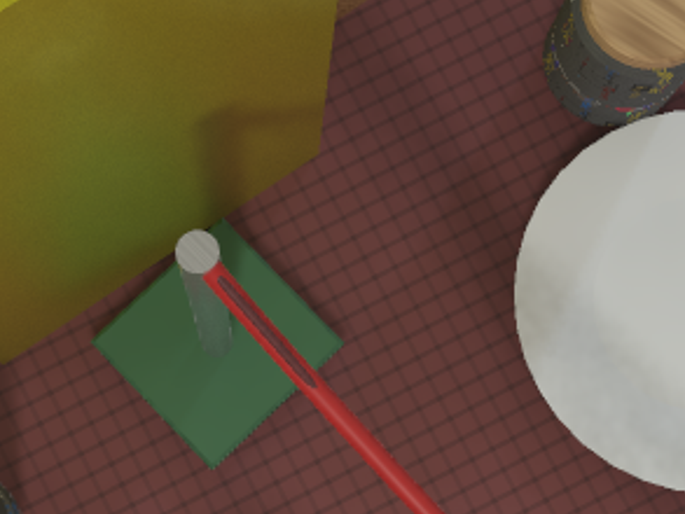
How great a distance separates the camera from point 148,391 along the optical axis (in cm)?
92.2

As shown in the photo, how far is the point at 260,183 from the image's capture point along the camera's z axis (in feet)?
3.06

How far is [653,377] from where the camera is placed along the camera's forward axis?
94.4cm

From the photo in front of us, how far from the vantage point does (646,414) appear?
36.87 inches

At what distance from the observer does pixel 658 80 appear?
0.87 meters

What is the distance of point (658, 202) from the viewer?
0.96 metres
